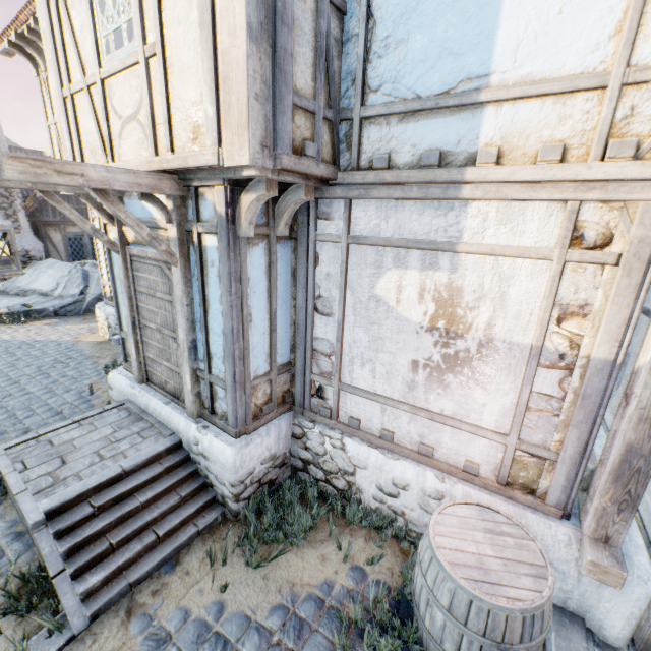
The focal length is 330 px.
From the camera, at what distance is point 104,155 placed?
399 centimetres

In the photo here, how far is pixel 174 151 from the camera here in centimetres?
319

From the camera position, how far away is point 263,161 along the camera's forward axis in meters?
2.74

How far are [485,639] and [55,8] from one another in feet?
24.9

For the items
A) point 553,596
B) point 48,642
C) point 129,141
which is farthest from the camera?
point 129,141

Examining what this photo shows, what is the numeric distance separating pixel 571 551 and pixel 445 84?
4.31 m

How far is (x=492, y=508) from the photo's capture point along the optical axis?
9.91ft

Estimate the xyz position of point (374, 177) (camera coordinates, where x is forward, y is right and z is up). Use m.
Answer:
(3.24, 0.49, 1.47)

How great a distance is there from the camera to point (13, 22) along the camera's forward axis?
6406 millimetres

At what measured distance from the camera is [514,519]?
9.56ft

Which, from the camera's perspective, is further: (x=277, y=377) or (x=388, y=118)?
(x=277, y=377)

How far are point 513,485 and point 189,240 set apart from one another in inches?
171

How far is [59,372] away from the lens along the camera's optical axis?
7484 mm

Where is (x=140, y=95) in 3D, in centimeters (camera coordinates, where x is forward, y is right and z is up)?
(332, -188, 235)

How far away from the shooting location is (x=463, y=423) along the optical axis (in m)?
3.39

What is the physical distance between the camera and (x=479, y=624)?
232 cm

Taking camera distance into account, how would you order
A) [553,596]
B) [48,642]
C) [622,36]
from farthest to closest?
[553,596] > [48,642] > [622,36]

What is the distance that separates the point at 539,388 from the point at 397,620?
98.3 inches

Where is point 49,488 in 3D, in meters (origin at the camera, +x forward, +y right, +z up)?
(3.48, -2.95, -1.74)

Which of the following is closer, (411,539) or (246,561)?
(246,561)

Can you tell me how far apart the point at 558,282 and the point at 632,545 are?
2.44 m

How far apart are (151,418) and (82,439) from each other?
2.63 ft
